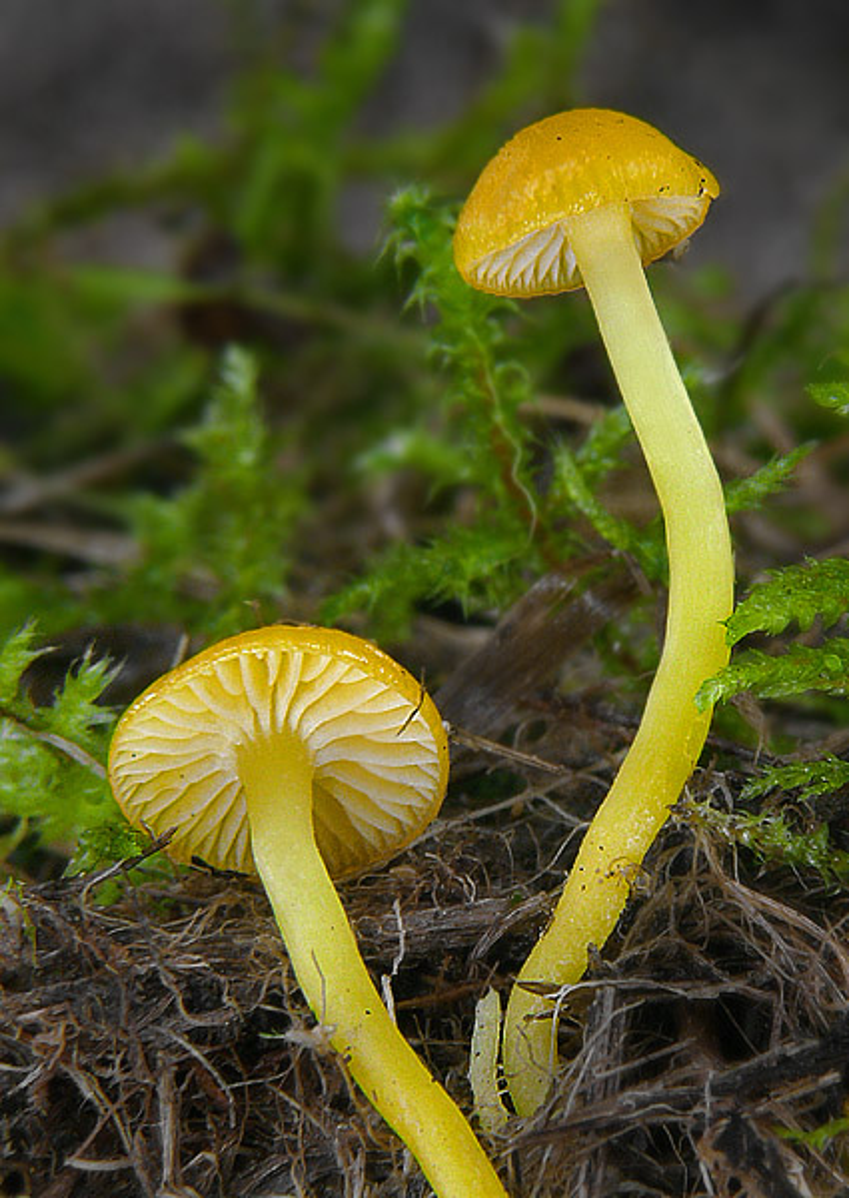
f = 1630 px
[request] What's the range from the camera to the spot at pixel x=530, y=532? [centimeters] Leave out the unit.
[reply] 8.7
[request] distance camera the yellow cap at x=302, y=705
[centimeters] Leave out the unit.
[reply] 7.1
[request] How far back from the lens is the green leaf at x=764, y=482? [centimeters] Leave out the unit.
[reply] 8.0
[request] How far away from the viewer does the yellow mushroom at x=606, y=244 sit? [centimeters] Leave out the unit.
[reply] 7.1
[request] Is the spot at pixel x=342, y=785 more than 10 cm from where the picture was taken? Yes or no?
[reply] no
[request] Guess how far the spot at pixel x=498, y=845 is from the lens. [centimeters] Leave out the unit.
[reply] 7.7
[request] For this image, determine the depth of the spot at pixel x=212, y=711. [centimeters] Leave out the unit.
[reply] 7.0
